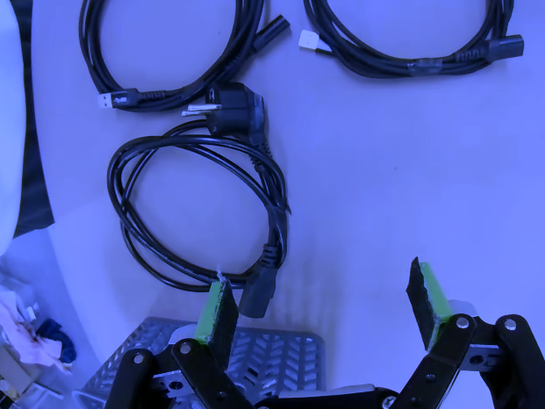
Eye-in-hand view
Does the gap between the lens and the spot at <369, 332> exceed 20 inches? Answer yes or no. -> no
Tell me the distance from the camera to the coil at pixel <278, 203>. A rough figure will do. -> about 9 inches
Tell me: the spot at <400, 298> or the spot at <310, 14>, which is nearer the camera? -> the spot at <310, 14>
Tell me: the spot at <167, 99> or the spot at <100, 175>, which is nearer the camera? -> the spot at <167, 99>
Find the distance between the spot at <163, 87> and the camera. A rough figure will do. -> about 9 inches
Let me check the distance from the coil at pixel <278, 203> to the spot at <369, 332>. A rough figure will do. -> about 6 inches
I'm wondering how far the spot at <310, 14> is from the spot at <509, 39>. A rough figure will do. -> about 6 inches
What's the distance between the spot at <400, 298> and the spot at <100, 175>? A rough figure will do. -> about 12 inches
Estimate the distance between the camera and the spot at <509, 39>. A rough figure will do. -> about 6 inches
